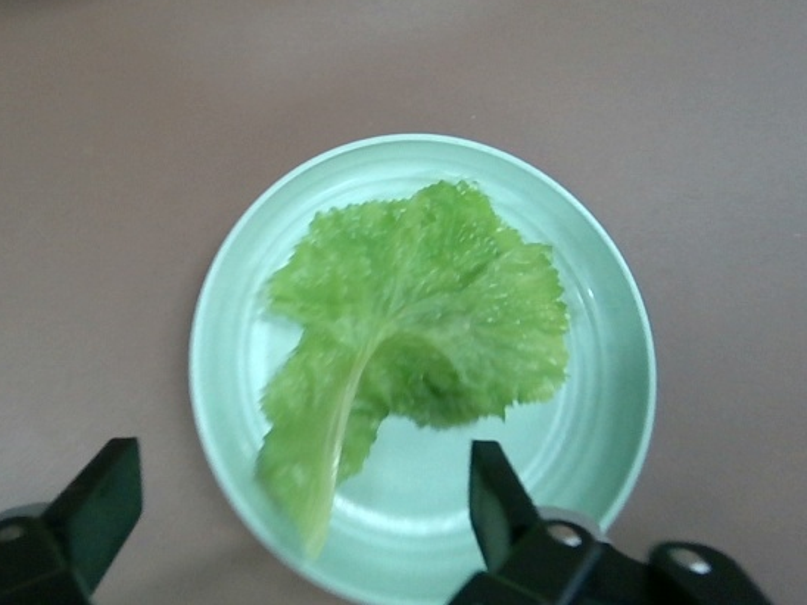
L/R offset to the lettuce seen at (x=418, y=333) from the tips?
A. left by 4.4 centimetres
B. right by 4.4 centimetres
B
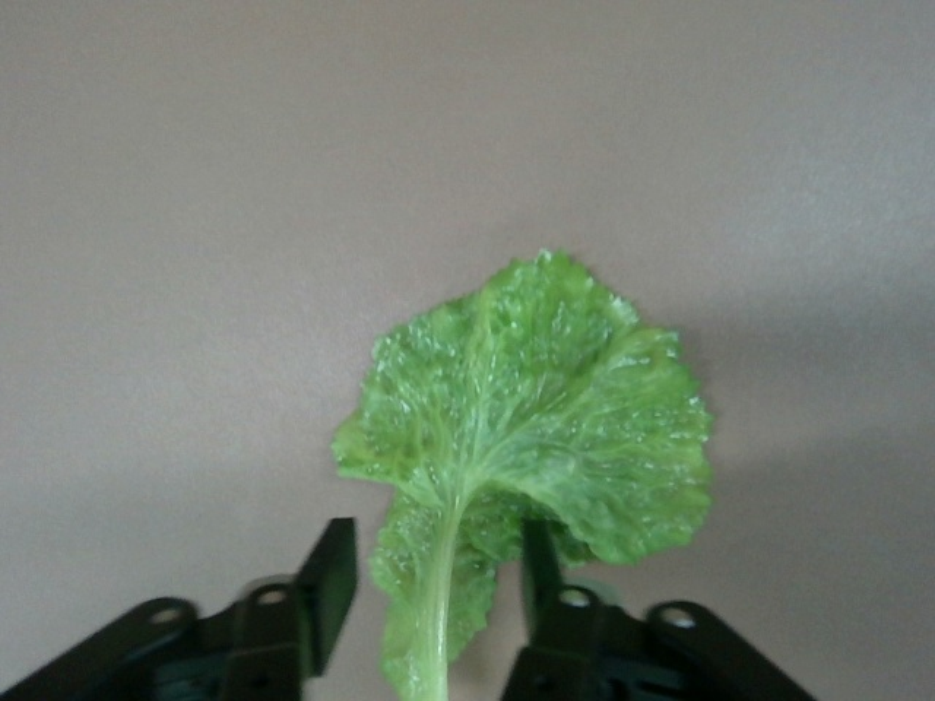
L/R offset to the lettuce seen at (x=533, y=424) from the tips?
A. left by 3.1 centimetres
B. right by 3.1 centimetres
B
